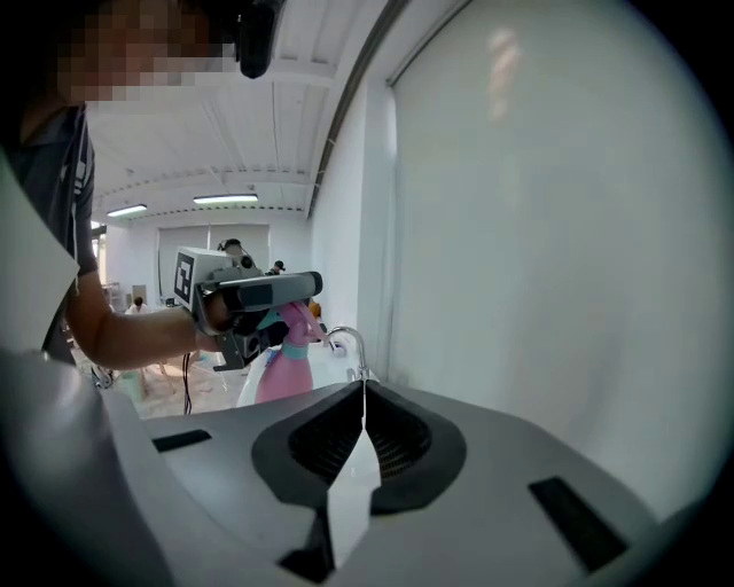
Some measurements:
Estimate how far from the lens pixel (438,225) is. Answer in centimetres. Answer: 55.3 centimeters
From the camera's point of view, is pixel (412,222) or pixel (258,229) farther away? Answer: Pixel (258,229)
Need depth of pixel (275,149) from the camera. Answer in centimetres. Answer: 163.8 centimeters
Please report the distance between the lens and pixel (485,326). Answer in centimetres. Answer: 40.4 centimeters
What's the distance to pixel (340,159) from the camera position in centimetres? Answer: 121.5 centimeters
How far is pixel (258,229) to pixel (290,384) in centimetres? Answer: 452.4 centimeters
